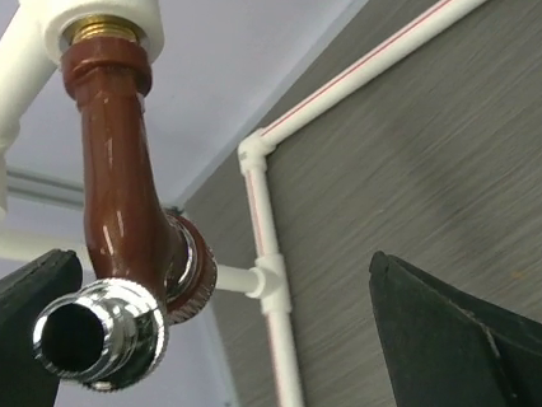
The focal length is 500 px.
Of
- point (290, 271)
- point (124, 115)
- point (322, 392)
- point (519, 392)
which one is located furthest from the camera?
point (290, 271)

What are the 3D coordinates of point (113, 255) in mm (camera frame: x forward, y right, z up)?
(123, -40, -13)

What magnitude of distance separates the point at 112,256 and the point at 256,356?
19.97 inches

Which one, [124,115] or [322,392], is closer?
[124,115]

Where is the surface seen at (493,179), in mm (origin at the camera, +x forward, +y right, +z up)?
(443, 191, 20)

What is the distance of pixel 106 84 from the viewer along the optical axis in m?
0.137

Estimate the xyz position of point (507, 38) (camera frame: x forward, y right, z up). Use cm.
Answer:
(46.0, 21.2, 14.9)

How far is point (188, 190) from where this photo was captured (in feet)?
2.584

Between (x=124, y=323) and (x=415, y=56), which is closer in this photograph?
(x=124, y=323)

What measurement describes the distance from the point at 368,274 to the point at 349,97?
205 millimetres

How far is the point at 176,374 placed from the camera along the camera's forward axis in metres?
0.652

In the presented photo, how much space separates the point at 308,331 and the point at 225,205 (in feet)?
0.755

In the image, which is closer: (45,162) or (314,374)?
(314,374)

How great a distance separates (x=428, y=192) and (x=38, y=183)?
0.503 meters

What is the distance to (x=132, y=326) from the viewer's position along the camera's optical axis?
0.109m

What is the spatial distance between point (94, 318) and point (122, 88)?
67mm

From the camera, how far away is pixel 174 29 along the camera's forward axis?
580mm

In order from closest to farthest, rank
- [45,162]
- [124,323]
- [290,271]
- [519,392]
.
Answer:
1. [519,392]
2. [124,323]
3. [290,271]
4. [45,162]

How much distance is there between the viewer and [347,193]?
554mm

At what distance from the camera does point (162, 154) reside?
0.731m

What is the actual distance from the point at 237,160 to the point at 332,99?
0.183m

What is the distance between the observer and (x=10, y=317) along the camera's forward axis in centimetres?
9.7

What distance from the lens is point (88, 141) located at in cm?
13.4
